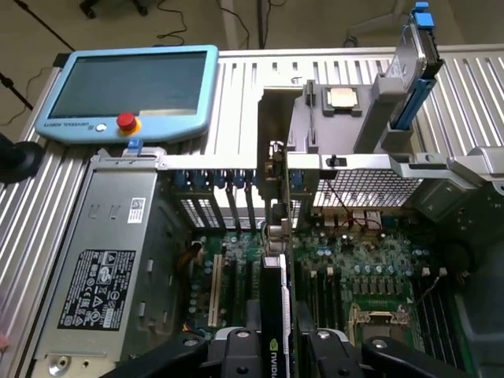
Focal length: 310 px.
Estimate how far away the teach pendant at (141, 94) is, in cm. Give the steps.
True size ≈ 30.5 cm
Edge pixels: (48, 96), (213, 93)
Apparent size = √((213 − 48)² + (96 − 93)²) = 165 px
Distance = focal length × true size / apparent size = 310 × 30.5 / 165 = 57.3 cm
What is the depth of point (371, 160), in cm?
29.3
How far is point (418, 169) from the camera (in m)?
0.30
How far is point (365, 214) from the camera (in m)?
0.40
